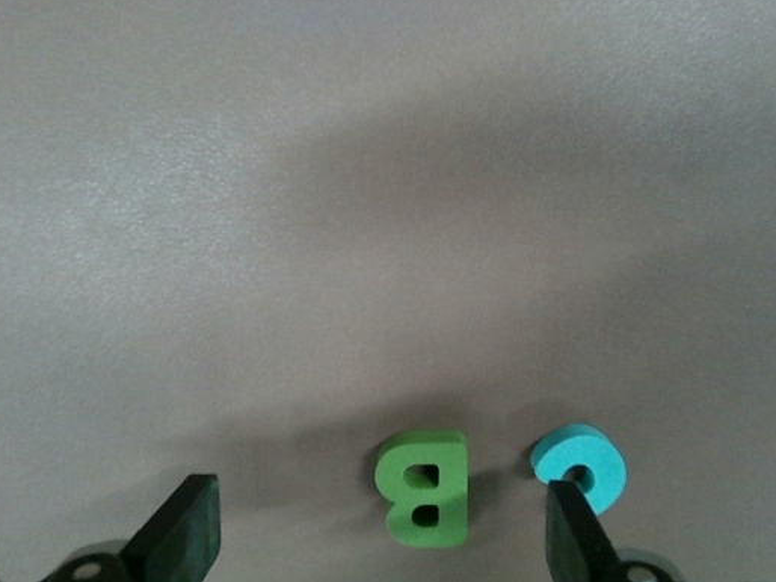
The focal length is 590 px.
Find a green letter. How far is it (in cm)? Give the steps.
Location: (423, 463)
Edges: (421, 431), (421, 546)
Size in the image = 546 − 431 = 115 px
Physical size ≈ 3.3 cm
Depth = focal length × physical size ÷ size in the image = 590 × 3.3 ÷ 115 = 16.9 cm
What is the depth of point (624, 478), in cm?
16.0
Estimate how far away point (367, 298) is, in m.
0.156
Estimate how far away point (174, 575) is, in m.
0.124
